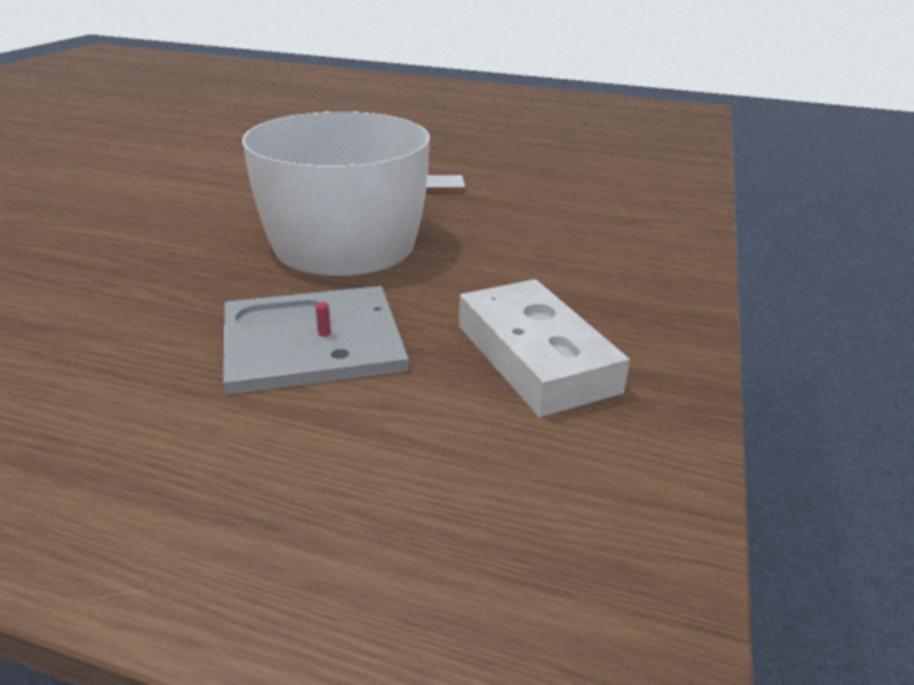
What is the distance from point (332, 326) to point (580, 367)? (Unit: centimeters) 20
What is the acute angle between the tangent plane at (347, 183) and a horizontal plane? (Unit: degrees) 88
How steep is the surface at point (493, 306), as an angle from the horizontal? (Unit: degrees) 0
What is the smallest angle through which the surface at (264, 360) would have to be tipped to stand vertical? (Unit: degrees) 90
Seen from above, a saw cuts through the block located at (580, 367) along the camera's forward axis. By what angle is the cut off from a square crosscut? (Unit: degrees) 65
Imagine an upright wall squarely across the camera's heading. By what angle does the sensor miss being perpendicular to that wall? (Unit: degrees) 57
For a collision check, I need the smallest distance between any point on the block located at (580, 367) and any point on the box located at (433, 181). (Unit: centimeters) 27
